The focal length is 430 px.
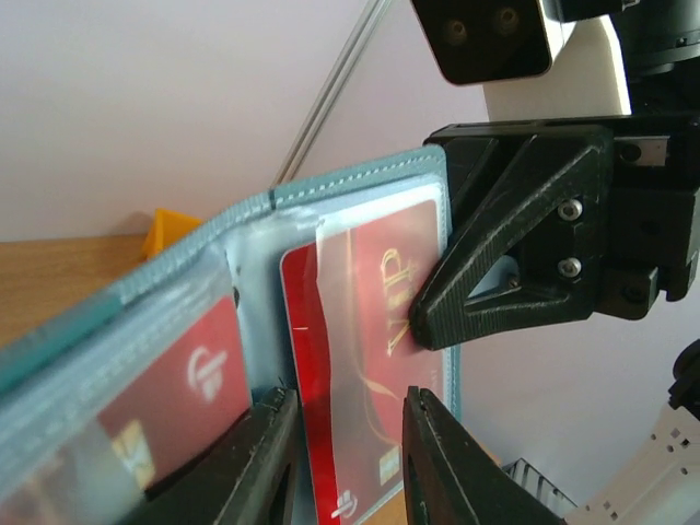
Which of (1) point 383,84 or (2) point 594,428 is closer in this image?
(2) point 594,428

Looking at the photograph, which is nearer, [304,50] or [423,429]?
[423,429]

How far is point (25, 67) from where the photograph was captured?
46.3cm

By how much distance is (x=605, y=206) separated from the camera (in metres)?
0.141

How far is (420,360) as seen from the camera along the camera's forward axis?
12.2 cm

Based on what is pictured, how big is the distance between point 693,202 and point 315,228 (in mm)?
125

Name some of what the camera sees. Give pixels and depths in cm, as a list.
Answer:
- open blue wallet (350, 181): 9.2 cm
- red card (361, 284): 10.0 cm

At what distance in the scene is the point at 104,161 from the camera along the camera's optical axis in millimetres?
606

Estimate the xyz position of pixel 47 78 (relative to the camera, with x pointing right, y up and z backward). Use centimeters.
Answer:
(-34.2, 20.7, -48.5)

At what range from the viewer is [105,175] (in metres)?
0.621

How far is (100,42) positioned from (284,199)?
56.1cm

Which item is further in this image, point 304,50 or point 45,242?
point 304,50

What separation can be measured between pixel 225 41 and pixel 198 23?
55 millimetres

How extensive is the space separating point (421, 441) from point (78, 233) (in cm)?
71.5

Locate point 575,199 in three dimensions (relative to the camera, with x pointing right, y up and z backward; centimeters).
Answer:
(7.2, 1.9, -13.4)

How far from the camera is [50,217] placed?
1.956 ft

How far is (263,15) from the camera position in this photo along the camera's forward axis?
65.1cm

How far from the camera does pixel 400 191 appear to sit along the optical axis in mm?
105
